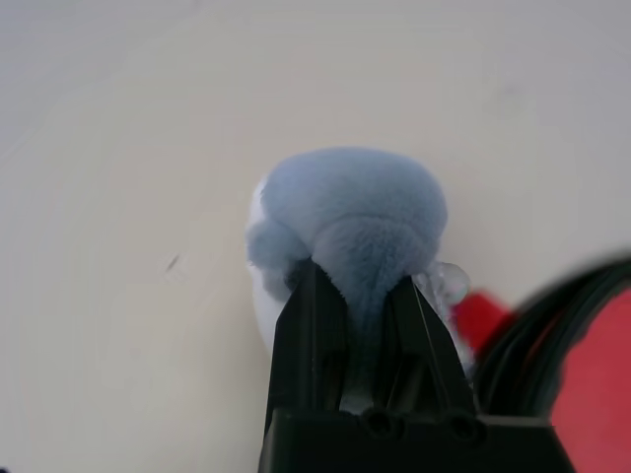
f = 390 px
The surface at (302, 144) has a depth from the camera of 18.7 centimetres.
